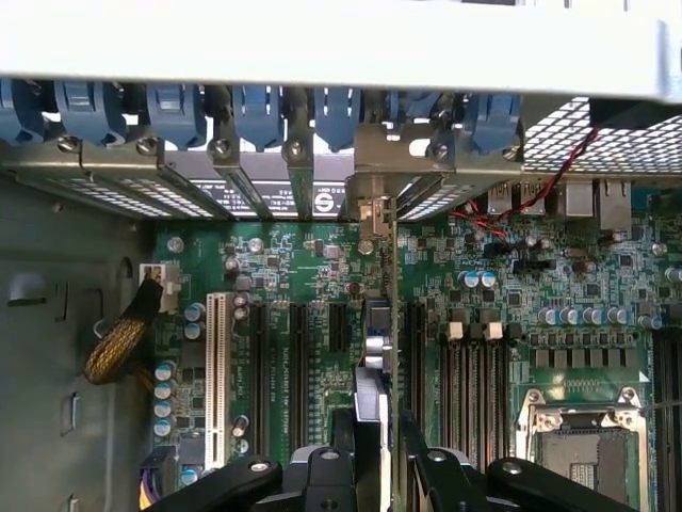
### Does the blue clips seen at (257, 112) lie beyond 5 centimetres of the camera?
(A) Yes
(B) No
(A)

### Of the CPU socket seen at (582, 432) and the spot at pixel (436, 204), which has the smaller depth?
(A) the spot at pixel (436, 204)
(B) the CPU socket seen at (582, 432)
(A)

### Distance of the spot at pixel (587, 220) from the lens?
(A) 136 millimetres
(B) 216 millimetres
(B)

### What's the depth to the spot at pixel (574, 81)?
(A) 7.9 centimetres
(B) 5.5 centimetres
(A)

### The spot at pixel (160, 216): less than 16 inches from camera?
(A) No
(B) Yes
(B)

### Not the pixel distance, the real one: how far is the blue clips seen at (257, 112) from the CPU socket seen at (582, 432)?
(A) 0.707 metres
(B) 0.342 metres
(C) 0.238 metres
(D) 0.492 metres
(C)

